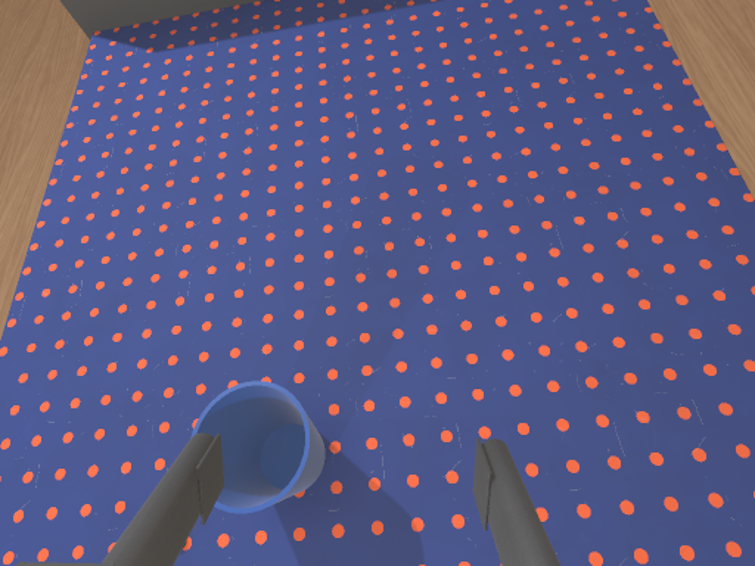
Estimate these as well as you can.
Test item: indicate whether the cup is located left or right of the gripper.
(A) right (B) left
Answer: B
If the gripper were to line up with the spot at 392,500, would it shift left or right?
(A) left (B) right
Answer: B
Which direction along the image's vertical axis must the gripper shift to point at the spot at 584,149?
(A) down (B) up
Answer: B
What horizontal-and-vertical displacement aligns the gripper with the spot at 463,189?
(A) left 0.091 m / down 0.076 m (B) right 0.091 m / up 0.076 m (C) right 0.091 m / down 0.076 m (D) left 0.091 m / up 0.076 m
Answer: B
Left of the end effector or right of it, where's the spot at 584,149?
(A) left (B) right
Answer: B
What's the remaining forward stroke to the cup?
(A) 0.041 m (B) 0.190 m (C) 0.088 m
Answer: B
